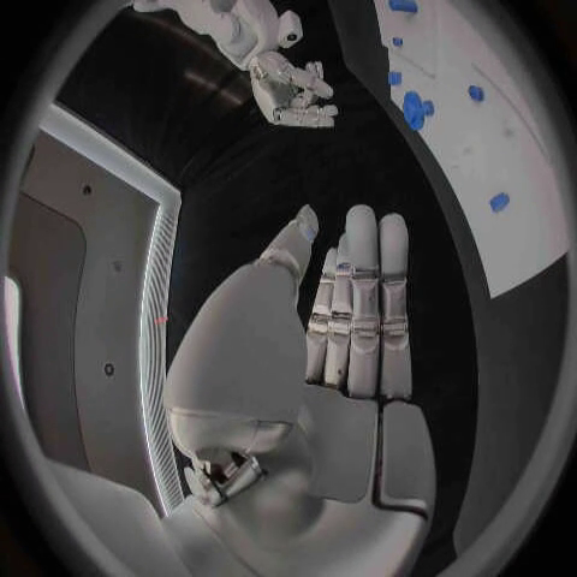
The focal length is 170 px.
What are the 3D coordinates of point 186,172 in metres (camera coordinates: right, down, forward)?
(-1.069, -0.954, 1.316)

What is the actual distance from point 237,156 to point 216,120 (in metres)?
0.344

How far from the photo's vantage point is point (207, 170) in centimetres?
135.7

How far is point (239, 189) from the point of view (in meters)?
1.010

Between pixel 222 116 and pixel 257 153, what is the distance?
1.600 ft

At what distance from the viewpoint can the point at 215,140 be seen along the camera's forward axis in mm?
1161

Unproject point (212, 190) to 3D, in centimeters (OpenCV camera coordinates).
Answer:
(-66.6, -66.2, 118.9)

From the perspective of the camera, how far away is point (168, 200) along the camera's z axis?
1.202 m

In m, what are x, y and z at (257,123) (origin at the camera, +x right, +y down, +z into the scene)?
(-0.298, -1.163, 1.144)

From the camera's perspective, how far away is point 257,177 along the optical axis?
0.952 m

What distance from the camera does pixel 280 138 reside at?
3.066 ft

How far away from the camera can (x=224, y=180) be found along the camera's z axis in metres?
1.139

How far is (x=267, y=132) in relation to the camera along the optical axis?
3.377 ft

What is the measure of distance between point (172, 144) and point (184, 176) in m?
0.337

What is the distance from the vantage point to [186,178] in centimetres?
137.1
